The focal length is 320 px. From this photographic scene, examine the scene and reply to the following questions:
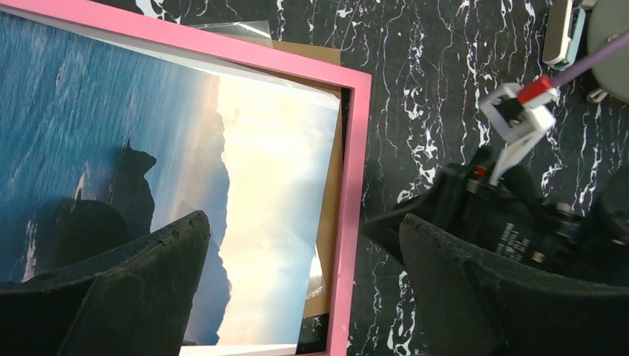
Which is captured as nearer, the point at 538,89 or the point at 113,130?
the point at 538,89

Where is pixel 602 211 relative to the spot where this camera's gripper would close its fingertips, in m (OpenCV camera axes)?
(0.154, -0.002, 0.014)

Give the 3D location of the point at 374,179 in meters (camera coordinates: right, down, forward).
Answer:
(0.080, -0.003, 0.394)

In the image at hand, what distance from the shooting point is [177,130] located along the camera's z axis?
305 mm

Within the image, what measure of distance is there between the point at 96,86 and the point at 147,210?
11.8cm

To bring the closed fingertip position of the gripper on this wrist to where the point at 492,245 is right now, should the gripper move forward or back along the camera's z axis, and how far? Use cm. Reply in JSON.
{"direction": "forward", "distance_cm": 7.9}

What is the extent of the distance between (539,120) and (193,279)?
0.232 metres

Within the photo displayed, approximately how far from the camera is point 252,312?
333 millimetres

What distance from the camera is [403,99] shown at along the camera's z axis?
40.9 cm

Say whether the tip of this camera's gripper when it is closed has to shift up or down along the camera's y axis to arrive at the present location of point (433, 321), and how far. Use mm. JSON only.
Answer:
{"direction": "down", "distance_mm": 31}

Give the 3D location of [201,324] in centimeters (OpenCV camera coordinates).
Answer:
(-10.6, 14.1, 31.3)

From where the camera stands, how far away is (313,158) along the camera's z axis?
14.04 inches

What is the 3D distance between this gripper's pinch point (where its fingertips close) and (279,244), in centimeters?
20.2

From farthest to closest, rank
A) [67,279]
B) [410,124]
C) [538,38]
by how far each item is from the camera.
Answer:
[538,38] > [410,124] > [67,279]

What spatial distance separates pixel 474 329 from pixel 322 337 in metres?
0.319

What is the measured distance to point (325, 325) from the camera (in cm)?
37.0

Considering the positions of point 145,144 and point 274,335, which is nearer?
point 145,144

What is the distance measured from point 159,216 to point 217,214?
2.10 inches

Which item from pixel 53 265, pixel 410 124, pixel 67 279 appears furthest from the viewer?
pixel 410 124

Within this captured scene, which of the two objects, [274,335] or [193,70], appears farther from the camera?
[274,335]

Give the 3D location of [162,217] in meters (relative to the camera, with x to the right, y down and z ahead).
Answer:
(-0.137, 0.034, 0.300)

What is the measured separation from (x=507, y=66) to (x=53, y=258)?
612 mm

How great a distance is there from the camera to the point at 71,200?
0.900 ft

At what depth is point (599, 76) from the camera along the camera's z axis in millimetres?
523

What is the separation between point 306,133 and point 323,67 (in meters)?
0.073

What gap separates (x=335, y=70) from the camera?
35.2cm

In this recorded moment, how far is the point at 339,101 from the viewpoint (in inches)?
14.52
